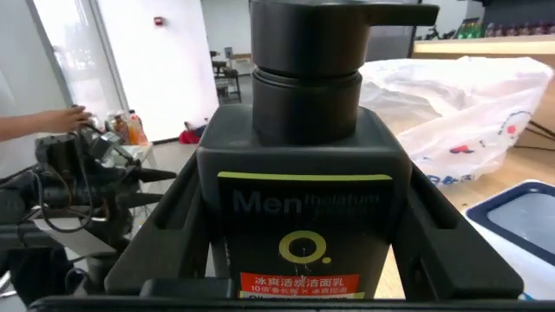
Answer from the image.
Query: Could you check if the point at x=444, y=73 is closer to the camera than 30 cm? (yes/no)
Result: no
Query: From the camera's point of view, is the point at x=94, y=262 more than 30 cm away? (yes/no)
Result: yes
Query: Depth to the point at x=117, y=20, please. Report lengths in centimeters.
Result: Around 300 cm.
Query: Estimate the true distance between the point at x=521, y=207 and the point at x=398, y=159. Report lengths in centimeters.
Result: approx 25 cm
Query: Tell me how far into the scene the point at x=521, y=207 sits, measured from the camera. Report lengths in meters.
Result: About 0.24 m.
